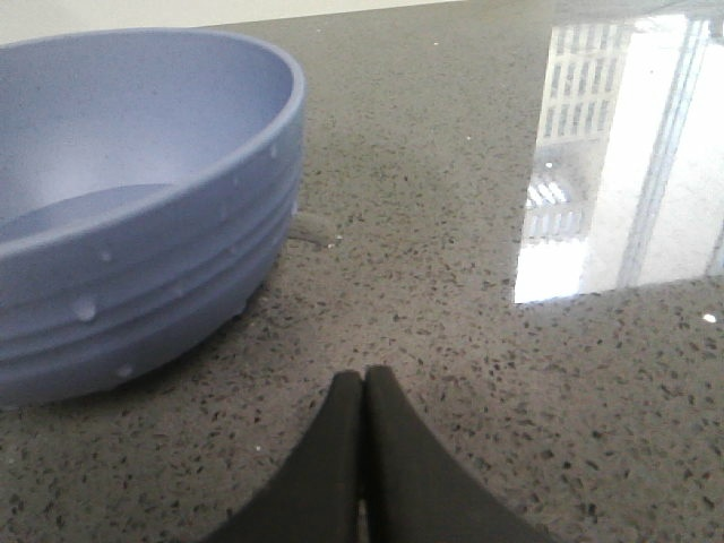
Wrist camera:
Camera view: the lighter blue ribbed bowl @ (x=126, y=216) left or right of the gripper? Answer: Left
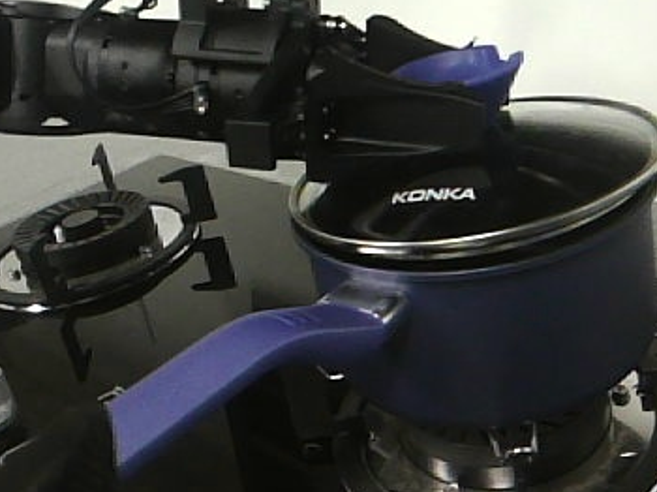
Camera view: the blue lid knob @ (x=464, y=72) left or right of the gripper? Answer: Right
